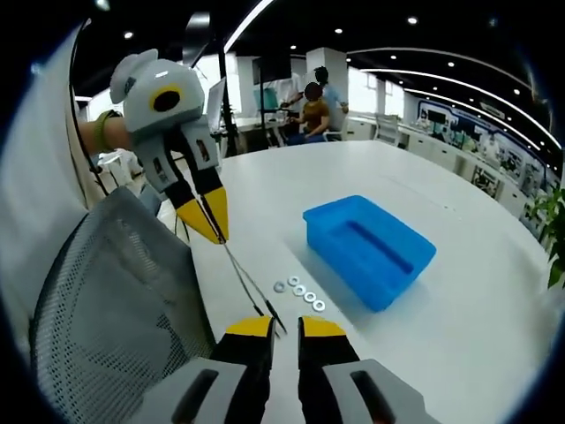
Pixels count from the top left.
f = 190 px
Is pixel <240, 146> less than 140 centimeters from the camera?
Nope.
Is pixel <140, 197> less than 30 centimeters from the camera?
Nope.
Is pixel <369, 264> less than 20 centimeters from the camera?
Nope.
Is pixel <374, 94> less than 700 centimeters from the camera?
Yep.
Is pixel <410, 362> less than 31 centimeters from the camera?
Yep.
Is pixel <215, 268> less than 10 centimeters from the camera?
Nope.
